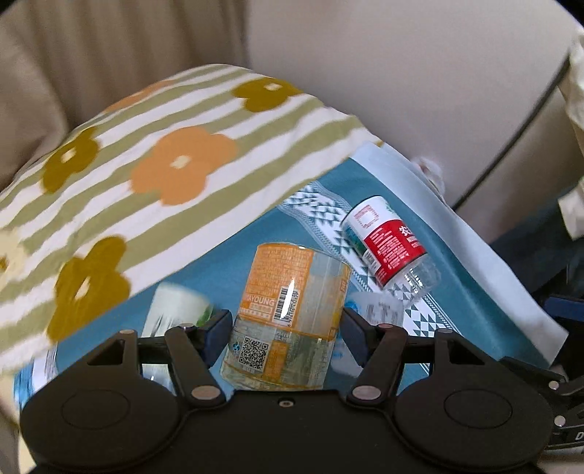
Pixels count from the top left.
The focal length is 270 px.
In this photo, of pixel column 474, row 224 and pixel column 391, row 54, the more distant one is pixel column 474, row 224.
In the depth comparison of pixel column 435, row 116 and pixel column 145, row 84, the closer one is pixel column 435, row 116.
Pixel column 484, row 152 has a depth from the camera of 570 millimeters.
Of the two, pixel column 116, row 208 and pixel column 443, row 378, the one nearest the camera is pixel column 443, row 378.
Going straight from pixel column 474, row 224 to pixel column 443, row 378 covers 904 millimeters.
